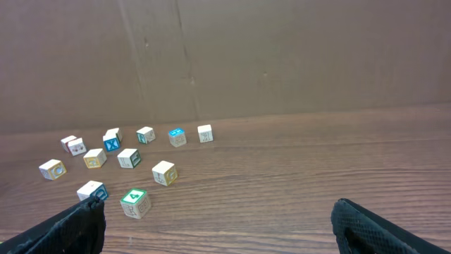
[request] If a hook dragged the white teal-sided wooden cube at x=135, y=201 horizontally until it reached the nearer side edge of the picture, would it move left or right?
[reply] left
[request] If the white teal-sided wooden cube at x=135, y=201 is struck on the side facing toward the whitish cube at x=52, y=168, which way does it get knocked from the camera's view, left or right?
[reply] right
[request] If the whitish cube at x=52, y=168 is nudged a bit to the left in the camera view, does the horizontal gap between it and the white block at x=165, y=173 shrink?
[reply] no
